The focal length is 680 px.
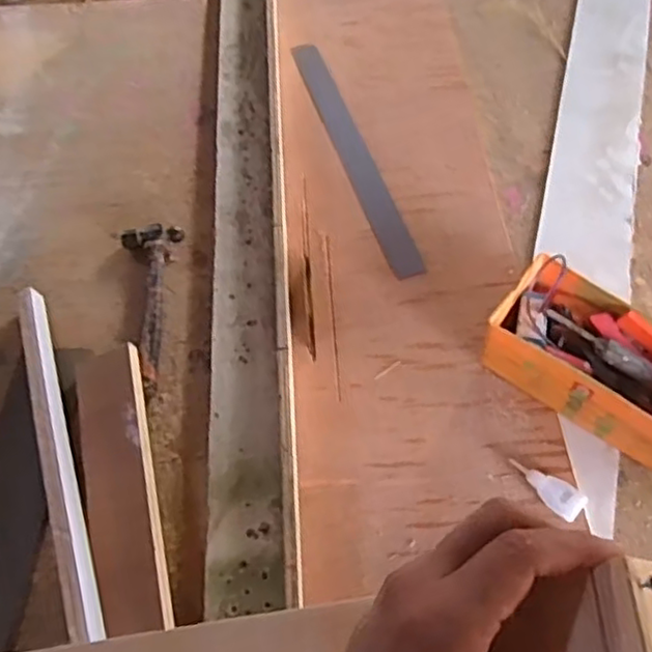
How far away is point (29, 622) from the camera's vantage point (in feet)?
2.13

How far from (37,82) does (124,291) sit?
1.580ft

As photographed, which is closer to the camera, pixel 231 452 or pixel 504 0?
pixel 231 452

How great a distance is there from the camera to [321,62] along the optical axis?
109.3 centimetres

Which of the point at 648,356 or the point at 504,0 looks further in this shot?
the point at 504,0

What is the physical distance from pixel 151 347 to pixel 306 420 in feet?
0.66

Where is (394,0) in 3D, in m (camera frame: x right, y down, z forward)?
(0.123, -0.570, 1.219)

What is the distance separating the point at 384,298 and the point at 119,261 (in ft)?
1.14

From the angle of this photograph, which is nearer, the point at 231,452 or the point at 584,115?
the point at 231,452

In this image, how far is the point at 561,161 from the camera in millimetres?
956

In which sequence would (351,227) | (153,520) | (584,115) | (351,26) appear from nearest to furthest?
(153,520)
(351,227)
(584,115)
(351,26)

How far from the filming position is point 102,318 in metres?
0.86

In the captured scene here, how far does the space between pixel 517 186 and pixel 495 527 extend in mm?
745

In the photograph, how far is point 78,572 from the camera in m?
0.64

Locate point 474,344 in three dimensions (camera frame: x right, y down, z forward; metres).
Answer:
(0.175, 0.022, 0.792)

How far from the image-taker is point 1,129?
1.07 meters

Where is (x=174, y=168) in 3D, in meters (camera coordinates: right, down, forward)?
(-0.213, -0.224, 1.002)

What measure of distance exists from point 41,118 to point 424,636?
3.427 ft

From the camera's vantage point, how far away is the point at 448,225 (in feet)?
2.96

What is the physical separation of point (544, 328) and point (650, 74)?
0.57m

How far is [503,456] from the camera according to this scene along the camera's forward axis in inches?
28.26

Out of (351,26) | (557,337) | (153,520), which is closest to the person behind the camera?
(153,520)

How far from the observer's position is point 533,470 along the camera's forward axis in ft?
2.25
